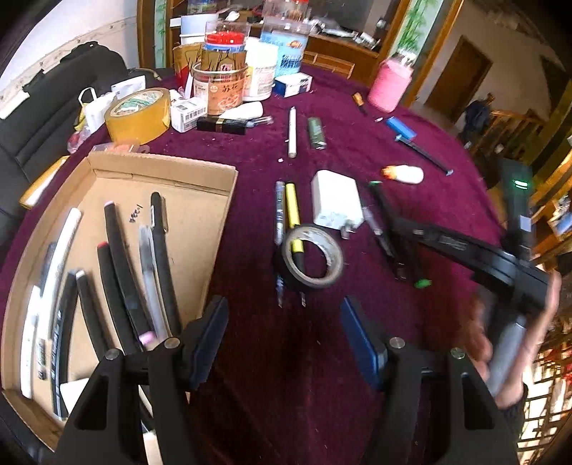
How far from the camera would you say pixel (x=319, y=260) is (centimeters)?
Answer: Looks like 20.7 cm.
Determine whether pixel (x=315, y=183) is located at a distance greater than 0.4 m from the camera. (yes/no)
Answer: no
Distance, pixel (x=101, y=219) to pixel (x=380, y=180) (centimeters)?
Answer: The distance is about 36.3 cm.
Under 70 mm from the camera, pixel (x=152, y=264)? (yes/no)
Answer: no
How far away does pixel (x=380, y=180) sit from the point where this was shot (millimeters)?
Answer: 293 mm, roughly.
